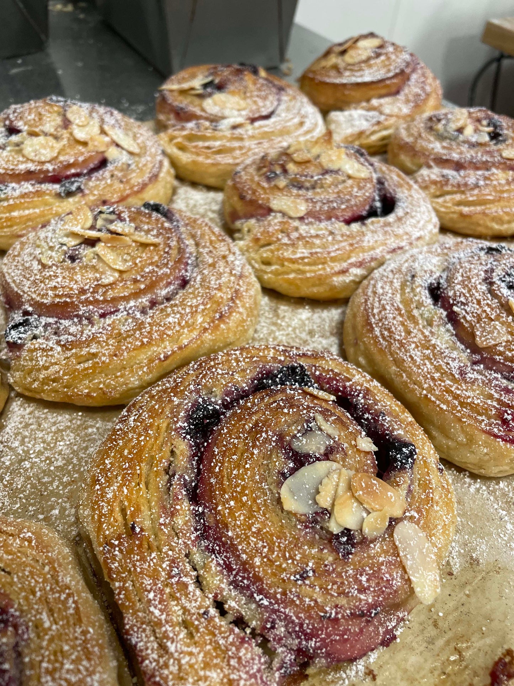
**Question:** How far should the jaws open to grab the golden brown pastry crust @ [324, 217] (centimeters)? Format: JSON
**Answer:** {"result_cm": 8.5}

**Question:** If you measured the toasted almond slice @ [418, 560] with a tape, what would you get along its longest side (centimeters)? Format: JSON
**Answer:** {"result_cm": 2.3}

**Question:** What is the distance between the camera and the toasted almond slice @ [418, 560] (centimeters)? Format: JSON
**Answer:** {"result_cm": 17.6}

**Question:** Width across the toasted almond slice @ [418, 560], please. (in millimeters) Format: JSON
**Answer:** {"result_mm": 9}

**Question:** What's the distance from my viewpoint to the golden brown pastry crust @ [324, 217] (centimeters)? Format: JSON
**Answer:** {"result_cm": 26.2}

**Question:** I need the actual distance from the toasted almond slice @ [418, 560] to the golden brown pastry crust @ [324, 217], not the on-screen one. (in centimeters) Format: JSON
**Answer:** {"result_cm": 14.0}

